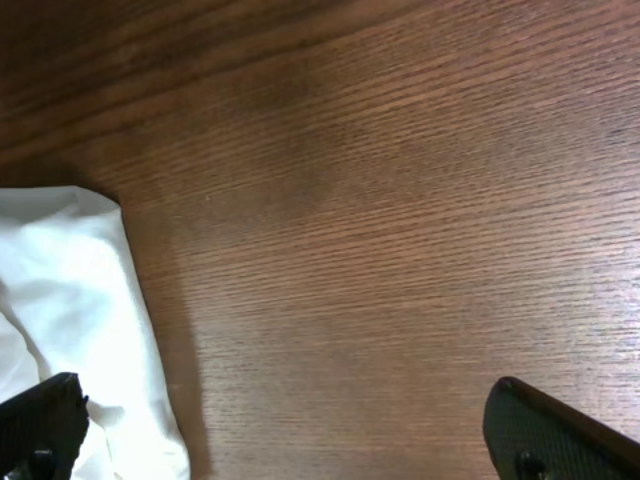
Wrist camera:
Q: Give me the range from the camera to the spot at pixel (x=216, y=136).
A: About 0.169 m.
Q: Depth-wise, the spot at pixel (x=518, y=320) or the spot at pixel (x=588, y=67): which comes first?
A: The spot at pixel (x=588, y=67).
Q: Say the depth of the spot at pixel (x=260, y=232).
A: About 0.181 m.
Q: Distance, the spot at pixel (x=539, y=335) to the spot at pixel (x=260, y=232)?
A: About 0.115 m.
